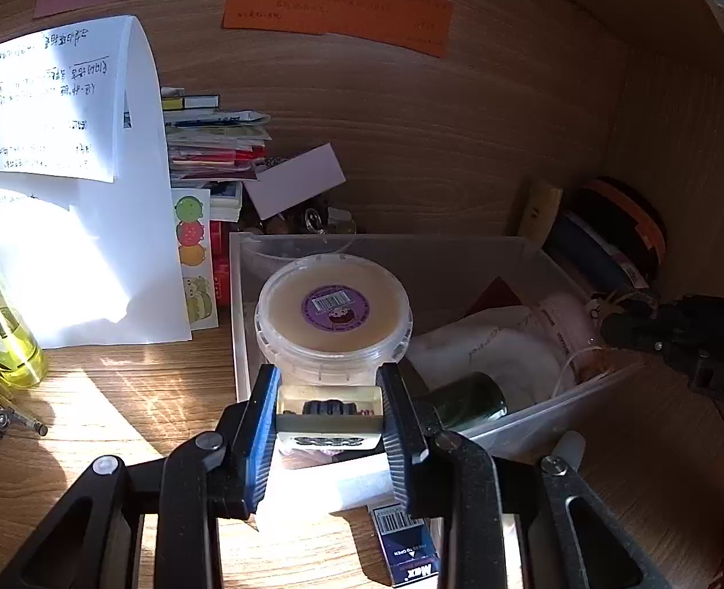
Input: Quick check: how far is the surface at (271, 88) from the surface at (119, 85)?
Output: The real-world distance between the surface at (271, 88) and the surface at (119, 85) is approximately 20 cm.
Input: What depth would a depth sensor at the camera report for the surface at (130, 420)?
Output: The surface at (130, 420) is at a depth of 18 cm.
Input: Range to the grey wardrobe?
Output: I can't spot any grey wardrobe.
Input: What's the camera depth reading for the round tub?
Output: The distance between the lens and the round tub is 15 cm.
